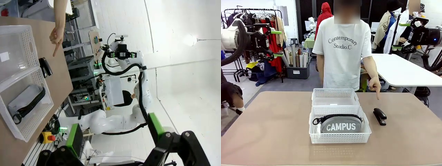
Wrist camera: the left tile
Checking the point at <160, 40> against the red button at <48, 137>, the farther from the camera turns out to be the point at <160, 40>.
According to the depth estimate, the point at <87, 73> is 264 centimeters from the camera.
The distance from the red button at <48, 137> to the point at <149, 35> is 377 centimeters.
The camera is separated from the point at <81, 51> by 392 centimeters.
